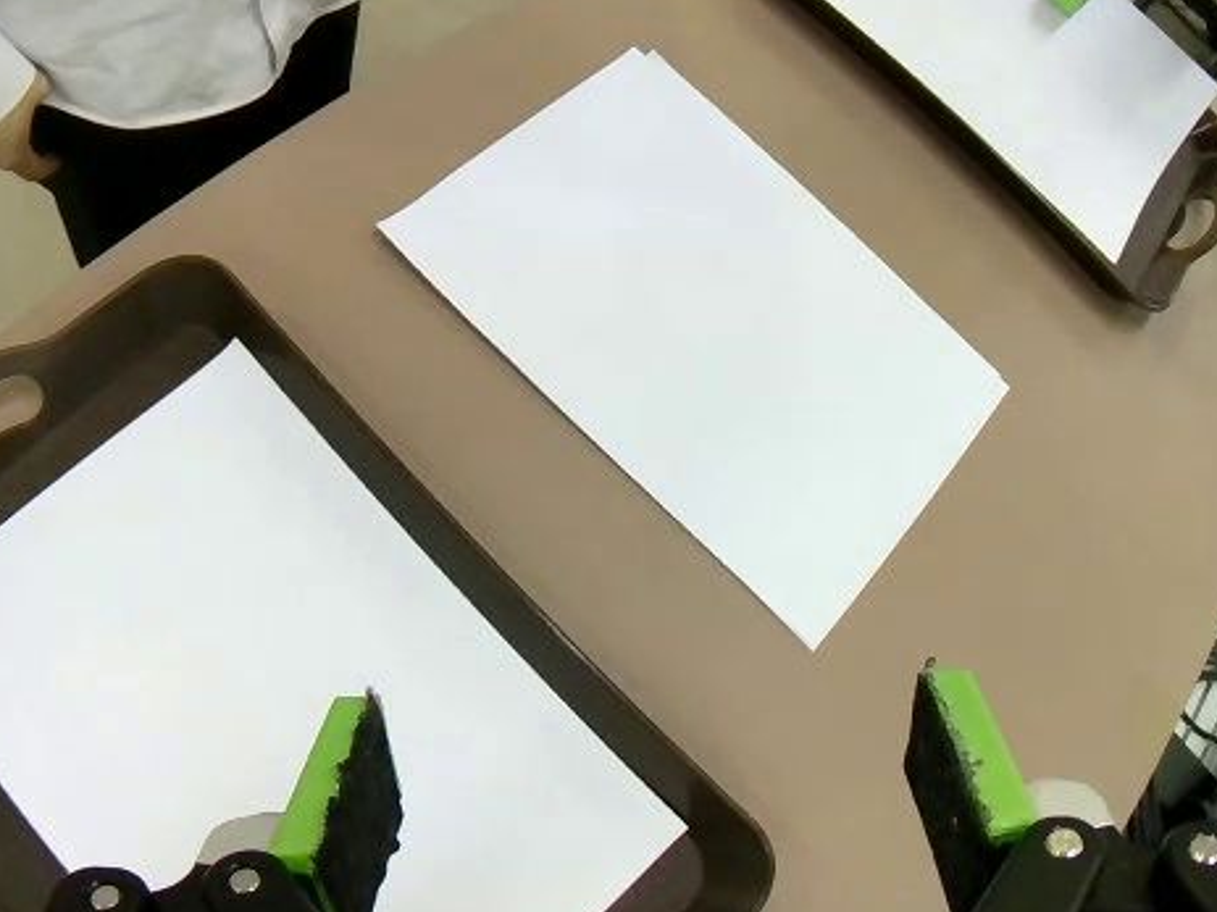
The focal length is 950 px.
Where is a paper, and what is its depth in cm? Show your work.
Position in the image: (640, 258)
Endpoints: (511, 135), (914, 519)
Apparent size = √((914 − 511)² + (519 − 135)²) = 557 px
Actual size ≈ 30.0 cm
Distance = focal length × actual size / apparent size = 950 × 30.0 / 557 = 51.2 cm
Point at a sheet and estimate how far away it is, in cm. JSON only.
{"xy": [1089, 95], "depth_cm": 66.2}
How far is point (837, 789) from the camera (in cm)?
41.4
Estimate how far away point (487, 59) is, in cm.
52.5
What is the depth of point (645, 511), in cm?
44.4
